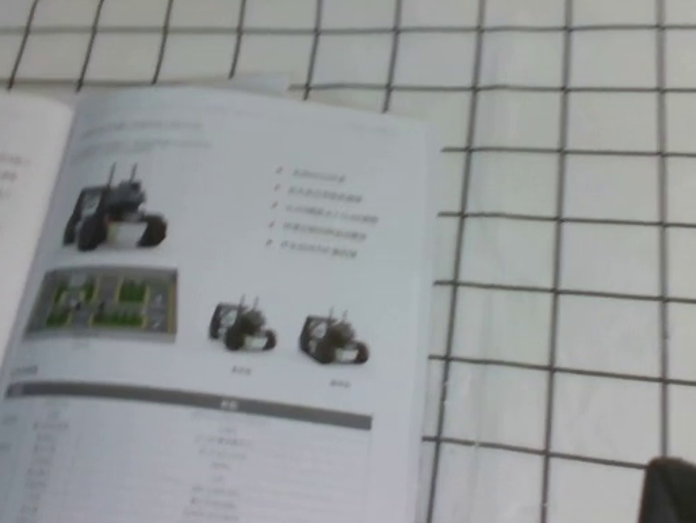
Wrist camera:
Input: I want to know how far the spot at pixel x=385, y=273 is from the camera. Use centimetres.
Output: 41.6 cm
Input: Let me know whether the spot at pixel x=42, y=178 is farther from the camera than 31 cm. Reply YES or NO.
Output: YES
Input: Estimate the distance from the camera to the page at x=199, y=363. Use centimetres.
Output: 38.5 cm
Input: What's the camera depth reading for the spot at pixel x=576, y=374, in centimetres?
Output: 38.3 cm
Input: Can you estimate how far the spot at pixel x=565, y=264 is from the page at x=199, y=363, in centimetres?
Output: 18.6 cm
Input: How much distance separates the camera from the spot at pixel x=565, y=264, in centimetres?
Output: 41.0 cm
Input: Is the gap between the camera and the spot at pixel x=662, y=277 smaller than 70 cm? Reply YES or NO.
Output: YES
